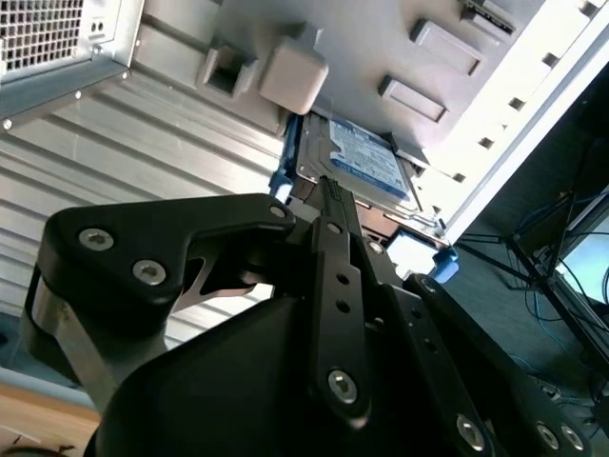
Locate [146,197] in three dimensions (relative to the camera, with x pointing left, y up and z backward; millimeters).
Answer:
(162, 29, -386)

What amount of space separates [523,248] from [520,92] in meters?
1.17

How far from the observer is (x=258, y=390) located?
0.06 metres

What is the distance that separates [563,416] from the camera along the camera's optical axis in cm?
8.2

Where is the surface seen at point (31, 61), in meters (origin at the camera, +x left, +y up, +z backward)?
(0.157, 0.095, -0.215)

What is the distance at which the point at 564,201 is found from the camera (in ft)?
3.67

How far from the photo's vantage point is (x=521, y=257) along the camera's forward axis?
3.827 ft

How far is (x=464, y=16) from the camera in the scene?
278 mm

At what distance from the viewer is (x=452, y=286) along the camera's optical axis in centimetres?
146.2

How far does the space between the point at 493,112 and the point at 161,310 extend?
34.3cm

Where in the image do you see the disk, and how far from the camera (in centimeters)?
[357,162], 24.8 centimeters

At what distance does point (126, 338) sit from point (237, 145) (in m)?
0.30

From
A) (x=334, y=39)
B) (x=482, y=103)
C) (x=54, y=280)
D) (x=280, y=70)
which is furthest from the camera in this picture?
(x=482, y=103)

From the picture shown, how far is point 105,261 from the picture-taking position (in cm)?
7.1

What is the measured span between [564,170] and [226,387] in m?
1.41

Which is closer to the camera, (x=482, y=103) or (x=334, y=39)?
(x=334, y=39)

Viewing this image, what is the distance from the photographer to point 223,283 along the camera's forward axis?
0.11 metres

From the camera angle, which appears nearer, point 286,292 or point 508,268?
point 286,292
